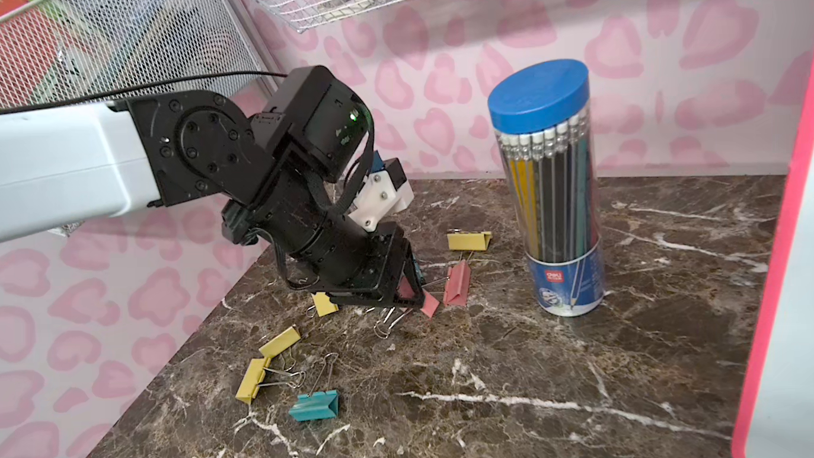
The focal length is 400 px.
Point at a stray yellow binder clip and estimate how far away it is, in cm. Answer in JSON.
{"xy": [255, 371], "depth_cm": 48.9}
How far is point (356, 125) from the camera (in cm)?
31.3
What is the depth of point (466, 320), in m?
0.439
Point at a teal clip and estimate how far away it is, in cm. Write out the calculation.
Pixel: (315, 406)
Edges: (290, 408), (338, 403)
Span in the image = √((338 − 290)² + (408 − 403)²) = 48 px
Physical span ≈ 5.1 cm
Distance from the camera = focal length × physical span ÷ span in the image = 400 × 5.1 ÷ 48 = 42.5 cm
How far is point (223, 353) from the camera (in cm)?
57.2
